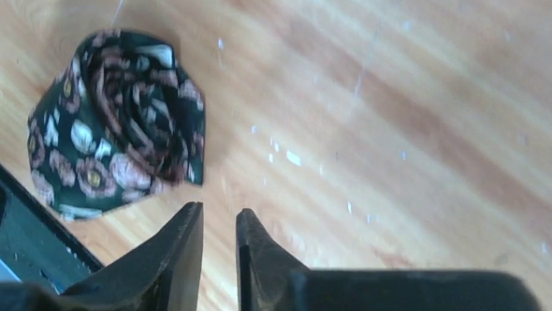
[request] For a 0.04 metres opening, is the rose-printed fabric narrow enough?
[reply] No
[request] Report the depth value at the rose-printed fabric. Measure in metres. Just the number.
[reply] 0.201
